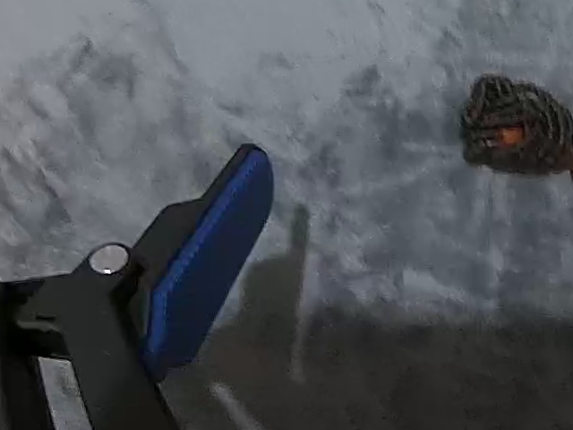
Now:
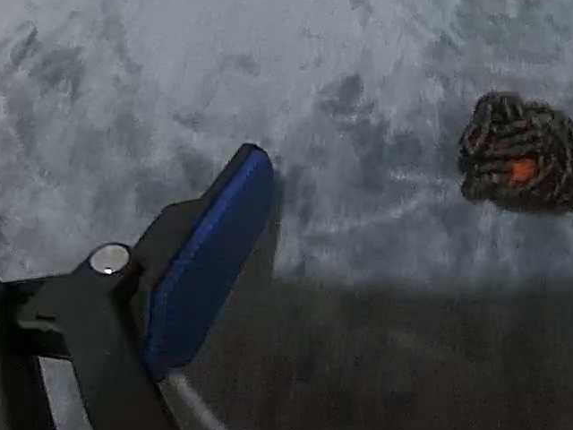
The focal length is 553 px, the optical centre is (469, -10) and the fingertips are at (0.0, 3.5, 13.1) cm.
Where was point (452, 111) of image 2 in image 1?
[454, 93]
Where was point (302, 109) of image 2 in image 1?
[329, 95]
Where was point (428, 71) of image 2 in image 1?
[434, 61]
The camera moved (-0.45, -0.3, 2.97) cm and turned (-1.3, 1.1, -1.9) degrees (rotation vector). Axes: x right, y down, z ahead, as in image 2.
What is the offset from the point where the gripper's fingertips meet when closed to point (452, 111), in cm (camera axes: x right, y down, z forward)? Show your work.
Match in image 1: (454, 93)
Lens distortion: small
With the camera's turn undone = (454, 93) rotated by (1.3, -1.1, 1.9) degrees = (440, 79)
Parallax in y = 79 - 111 = -32 px
Pixels from centre = 79 - (-10) = 89 px
Depth = (focal length * move down - pixels from centre * move ahead) / parallax = (553 * (-0.3) - 89 * 2.97) / (-32) = (-165.9 - 264.33) / (-32) = -430.23 / (-32) = 13.4 cm
Right of the camera = (x - centre x) * depth / focal length = (452 - 469) * 13.4 / 553 = -0.4 cm
Down from the camera = (y - centre y) * depth / focal length = (111 - (-10)) * 13.4 / 553 = 2.9 cm
Offset = (right, down, depth) - fingertips = (-0.4, 2.9, 13.4) - (0.0, 3.5, 13.1) = (-0.4, -0.6, 0.3) cm
Between the fingers? yes
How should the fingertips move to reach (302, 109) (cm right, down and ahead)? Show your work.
Match in image 1: (329, 95)
Lens distortion: small
With the camera's turn undone = (329, 95) rotated by (1.3, -1.1, 1.9) degrees = (315, 78)
Parallax in y = 78 - 109 = -31 px
Pixels from centre = 78 - (-10) = 88 px
Depth = (focal length * move down - pixels from centre * move ahead) / parallax = (553 * (-0.3) - 88 * 2.97) / (-31) = (-165.9 - 261.36) / (-31) = -427.26 / (-31) = 13.8 cm
Right of the camera ~ -4.4 cm
Down from the camera ~ 3.1 cm
Offset = (right, down, depth) - fingertips = (-4.4, 3.1, 13.8) - (0.0, 3.5, 13.1) = (-4.4, -0.4, 0.7) cm
Between the fingers? maybe
